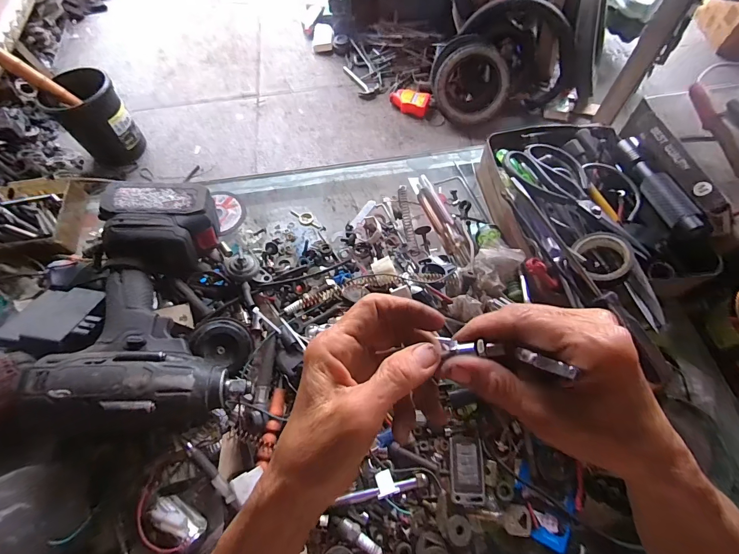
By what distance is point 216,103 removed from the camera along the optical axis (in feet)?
6.767

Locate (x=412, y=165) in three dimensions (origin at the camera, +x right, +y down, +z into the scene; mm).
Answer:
(64, -165, 550)

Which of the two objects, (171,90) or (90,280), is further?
(171,90)

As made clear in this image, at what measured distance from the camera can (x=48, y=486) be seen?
1.054 feet

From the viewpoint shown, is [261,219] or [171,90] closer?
[261,219]

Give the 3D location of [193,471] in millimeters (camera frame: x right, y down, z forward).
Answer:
(-167, 184, 352)

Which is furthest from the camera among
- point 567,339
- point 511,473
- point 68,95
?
point 68,95

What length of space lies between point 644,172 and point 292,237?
435 mm

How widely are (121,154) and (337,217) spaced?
179.2 centimetres

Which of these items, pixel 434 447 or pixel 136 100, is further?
pixel 136 100

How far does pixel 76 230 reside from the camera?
49.2 centimetres

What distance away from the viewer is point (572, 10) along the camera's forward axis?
1769mm

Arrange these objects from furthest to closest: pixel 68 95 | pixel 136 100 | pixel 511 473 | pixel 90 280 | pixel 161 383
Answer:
pixel 136 100 → pixel 68 95 → pixel 90 280 → pixel 511 473 → pixel 161 383

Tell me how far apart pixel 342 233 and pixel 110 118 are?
1.796 meters

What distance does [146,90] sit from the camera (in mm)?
2121

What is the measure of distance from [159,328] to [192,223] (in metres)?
0.119

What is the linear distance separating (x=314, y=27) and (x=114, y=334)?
2.652m

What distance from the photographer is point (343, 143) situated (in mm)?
1962

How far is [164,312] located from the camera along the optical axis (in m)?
0.398

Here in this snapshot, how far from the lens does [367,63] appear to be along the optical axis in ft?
7.283

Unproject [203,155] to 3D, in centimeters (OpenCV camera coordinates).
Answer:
(-84.3, -62.0, 188.6)

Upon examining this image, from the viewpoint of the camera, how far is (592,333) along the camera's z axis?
17.9 centimetres

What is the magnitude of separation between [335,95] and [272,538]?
88.38 inches
